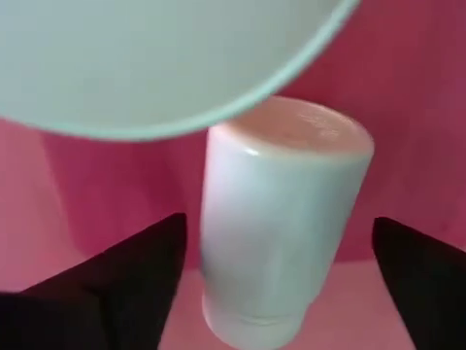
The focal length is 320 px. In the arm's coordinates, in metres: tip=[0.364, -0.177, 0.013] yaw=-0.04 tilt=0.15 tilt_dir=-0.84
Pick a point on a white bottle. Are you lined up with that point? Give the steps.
White bottle: at (283, 214)
Where the gripper would land: (285, 232)
Error right in the image ≈ -0.006 m
Error up in the image ≈ 0.023 m
Image right, in the arm's axes = (cos(yaw), sin(yaw)) = (cos(-0.04), sin(-0.04)) = (0.999, -0.040)
Image up, in the arm's axes = (-sin(yaw), cos(yaw)) = (0.040, 0.999)
Move = error right × image right + error up × image up = -0.006 × (0.999, -0.040) + 0.023 × (0.040, 0.999) = (-0.005, 0.023) m
Target = tip + move = (0.364, -0.177) + (-0.005, 0.023) = (0.359, -0.154) m
Distance to move = √((-0.005)² + 0.023²) = 0.024 m
Lined up (within 0.02 m)? 0.024 ≥ 0.02, so no
